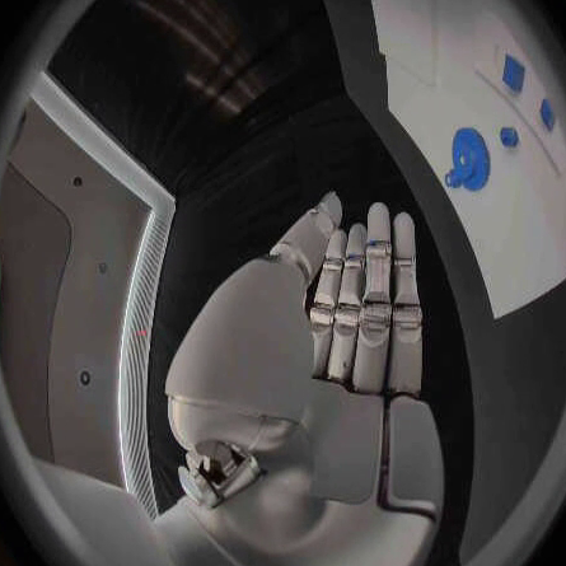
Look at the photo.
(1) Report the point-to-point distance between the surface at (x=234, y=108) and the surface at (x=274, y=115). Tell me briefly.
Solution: That's roughly 298 millimetres.
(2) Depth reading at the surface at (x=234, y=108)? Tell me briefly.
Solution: Roughly 1009 millimetres from the viewpoint.
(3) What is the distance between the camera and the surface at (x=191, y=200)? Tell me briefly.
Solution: Somewhere near 1396 millimetres.
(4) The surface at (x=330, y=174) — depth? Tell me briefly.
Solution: Maybe 763 millimetres.
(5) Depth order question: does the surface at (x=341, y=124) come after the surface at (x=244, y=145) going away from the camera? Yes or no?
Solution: No.
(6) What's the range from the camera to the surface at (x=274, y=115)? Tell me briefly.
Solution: The surface at (x=274, y=115) sits about 1048 millimetres away.
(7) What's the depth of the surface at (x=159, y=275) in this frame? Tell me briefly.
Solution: Around 1387 millimetres.
